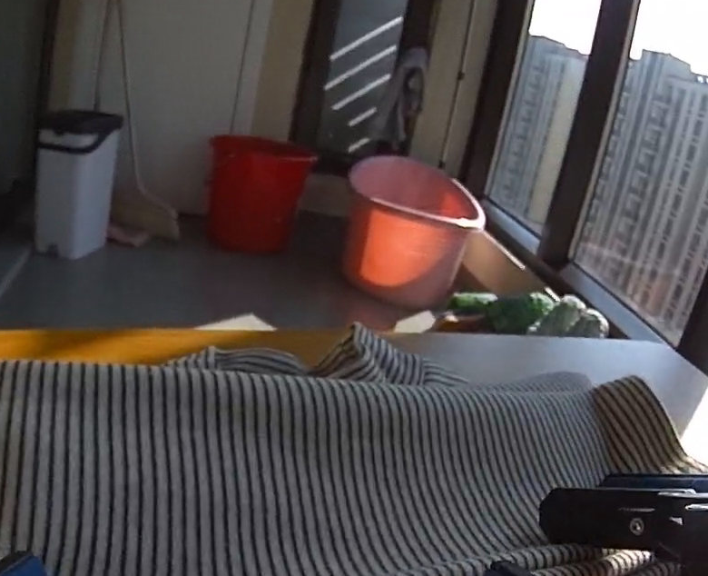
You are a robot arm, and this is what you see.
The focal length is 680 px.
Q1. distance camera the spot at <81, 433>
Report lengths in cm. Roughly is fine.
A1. 15 cm

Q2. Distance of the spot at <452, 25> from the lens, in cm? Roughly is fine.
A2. 228 cm

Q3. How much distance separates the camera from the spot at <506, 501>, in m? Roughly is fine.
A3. 0.18 m

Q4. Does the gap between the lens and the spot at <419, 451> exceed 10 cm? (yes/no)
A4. yes

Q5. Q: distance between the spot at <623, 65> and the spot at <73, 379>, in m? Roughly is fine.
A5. 1.80 m

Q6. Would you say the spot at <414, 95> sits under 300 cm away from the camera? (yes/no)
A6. yes

